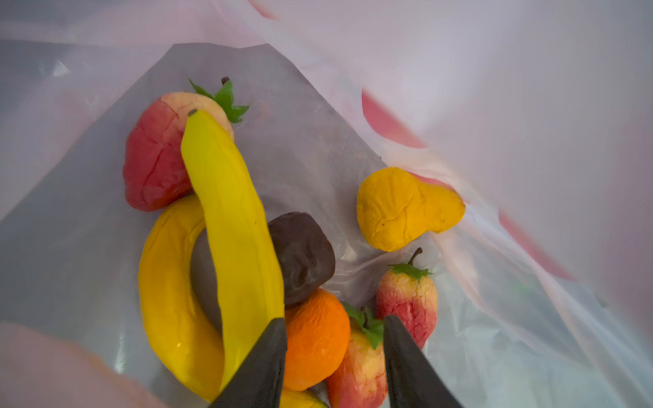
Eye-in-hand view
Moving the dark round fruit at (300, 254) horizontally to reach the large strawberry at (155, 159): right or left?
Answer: left
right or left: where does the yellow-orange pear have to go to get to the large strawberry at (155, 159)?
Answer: left
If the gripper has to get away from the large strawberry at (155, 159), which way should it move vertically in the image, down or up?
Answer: down
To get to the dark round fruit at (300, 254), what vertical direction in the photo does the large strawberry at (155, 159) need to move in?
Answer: down
